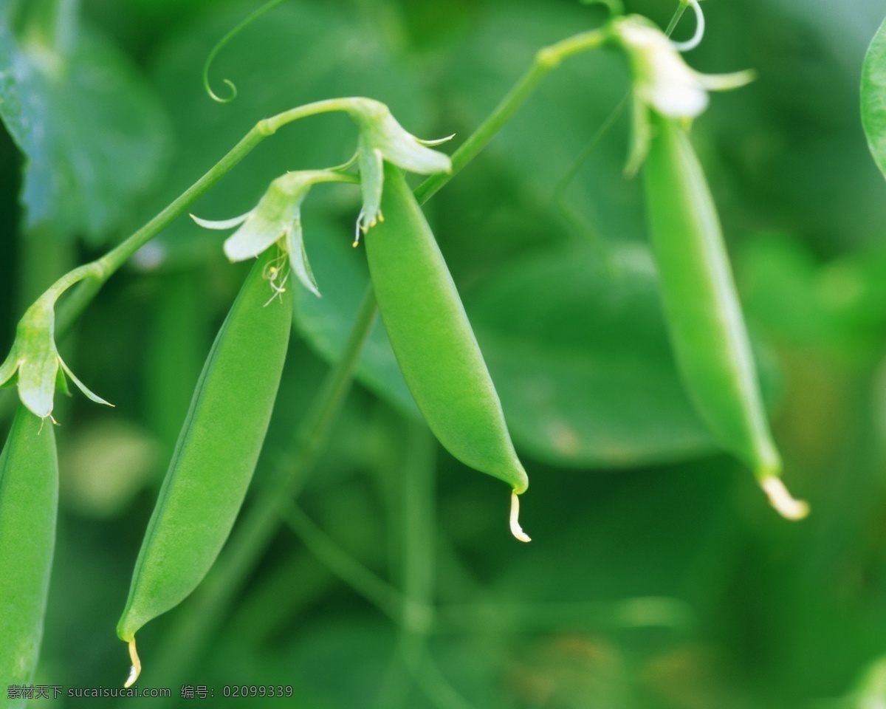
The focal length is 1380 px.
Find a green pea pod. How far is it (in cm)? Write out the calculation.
Pixel: (213, 451)
Endpoints: (128, 685), (273, 249)
Size in the image = sqrt((273 - 128)^2 + (685 - 249)^2) = 459 px
Actual size ≈ 7.2 cm
Depth = focal length * actual size / size in the image = 1380 * 7.2 / 459 = 21.6 cm
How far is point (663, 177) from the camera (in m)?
0.221
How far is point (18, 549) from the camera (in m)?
0.220
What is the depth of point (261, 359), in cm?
21.7
